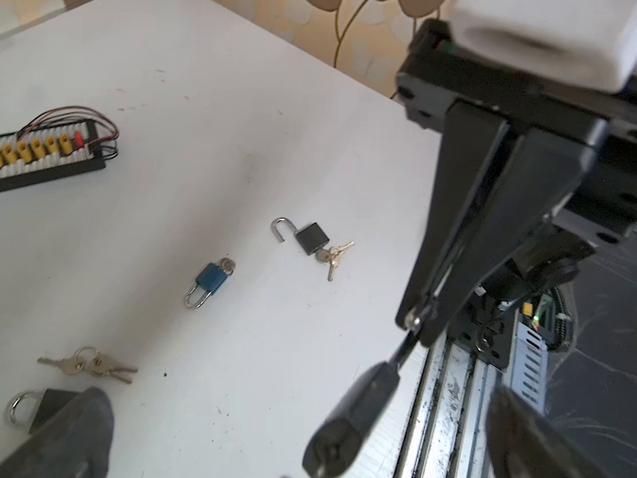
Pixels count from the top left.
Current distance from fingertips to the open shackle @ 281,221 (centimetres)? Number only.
38.7
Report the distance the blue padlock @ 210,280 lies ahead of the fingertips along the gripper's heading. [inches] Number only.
10.3
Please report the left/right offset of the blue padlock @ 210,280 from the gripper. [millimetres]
left by 93
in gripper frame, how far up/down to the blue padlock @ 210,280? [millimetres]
down by 171
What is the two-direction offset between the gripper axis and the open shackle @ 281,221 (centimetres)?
left by 2.0, down by 15.7
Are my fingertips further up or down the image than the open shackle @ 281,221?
down
